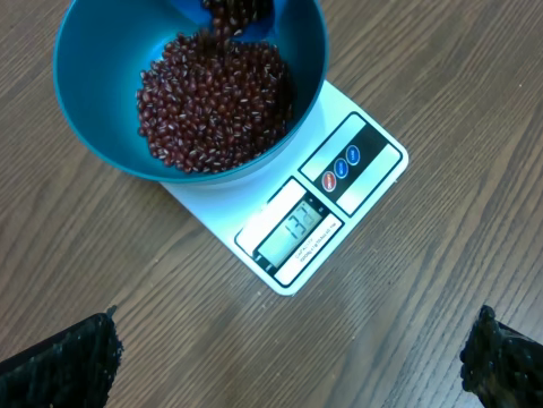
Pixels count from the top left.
(1) How much distance separates the camera from the point at (34, 334) (centimeters)? Format: JSON
Solution: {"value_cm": 30.0}
(2) Give me the range from the camera to the point at (382, 229). Report lengths in centimeters. Format: JSON
Solution: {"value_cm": 29.1}
(3) Range to the point at (199, 117) (centimeters)? Format: JSON
Solution: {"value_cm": 26.2}
(4) What's the range from the camera to the point at (313, 336) (centimeters)? Format: JSON
Solution: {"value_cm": 28.0}
(5) Along the viewing direction, how far away is the point at (416, 374) (centimeters)? Format: JSON
Solution: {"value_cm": 26.7}
(6) Tell me the distance between the camera and the point at (300, 268). Report lengths in centimeters. Format: JSON
Solution: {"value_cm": 27.6}
(7) Distance, the point at (382, 229) to the point at (313, 336) (centimeters)? Format: JSON
Solution: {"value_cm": 10.0}
(8) Could you tell me how far apart the point at (199, 117) and the point at (300, 268) really are (centimeters)? Format: JSON
Solution: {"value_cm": 13.1}
